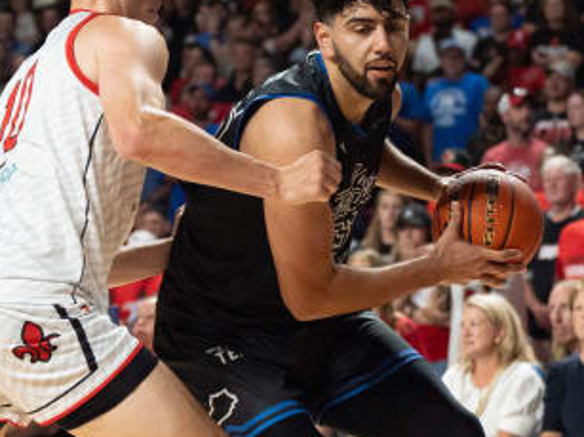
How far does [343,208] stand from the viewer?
4.40 meters

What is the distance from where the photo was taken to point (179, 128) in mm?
3753

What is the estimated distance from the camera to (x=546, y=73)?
38.4ft

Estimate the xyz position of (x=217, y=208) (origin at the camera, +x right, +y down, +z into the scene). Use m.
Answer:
(-0.18, -0.02, 4.35)

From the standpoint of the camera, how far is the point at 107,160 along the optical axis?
3.95 meters

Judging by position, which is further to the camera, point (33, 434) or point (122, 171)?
point (33, 434)

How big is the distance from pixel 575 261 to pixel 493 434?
58.2 inches

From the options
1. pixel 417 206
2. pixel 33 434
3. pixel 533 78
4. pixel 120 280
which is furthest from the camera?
pixel 533 78

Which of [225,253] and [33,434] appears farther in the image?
[33,434]

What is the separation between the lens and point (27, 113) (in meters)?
3.99

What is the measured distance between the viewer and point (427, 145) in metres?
11.6

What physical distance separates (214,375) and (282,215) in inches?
19.2

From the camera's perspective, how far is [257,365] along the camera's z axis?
4.33 meters

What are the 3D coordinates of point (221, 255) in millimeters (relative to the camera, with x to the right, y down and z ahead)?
(-168, 89, 4375)

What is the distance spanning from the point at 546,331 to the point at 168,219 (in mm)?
3245

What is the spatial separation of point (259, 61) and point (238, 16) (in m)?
1.74

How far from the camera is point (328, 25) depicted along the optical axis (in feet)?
14.1

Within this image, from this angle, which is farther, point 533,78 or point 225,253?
point 533,78

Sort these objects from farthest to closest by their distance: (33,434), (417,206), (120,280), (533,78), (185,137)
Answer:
(533,78)
(417,206)
(33,434)
(120,280)
(185,137)

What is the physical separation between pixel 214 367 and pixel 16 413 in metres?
0.54

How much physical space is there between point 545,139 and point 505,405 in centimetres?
309

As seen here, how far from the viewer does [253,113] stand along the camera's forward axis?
4.23 m

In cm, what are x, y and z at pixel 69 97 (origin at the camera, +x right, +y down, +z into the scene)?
(-48, -26, 393)
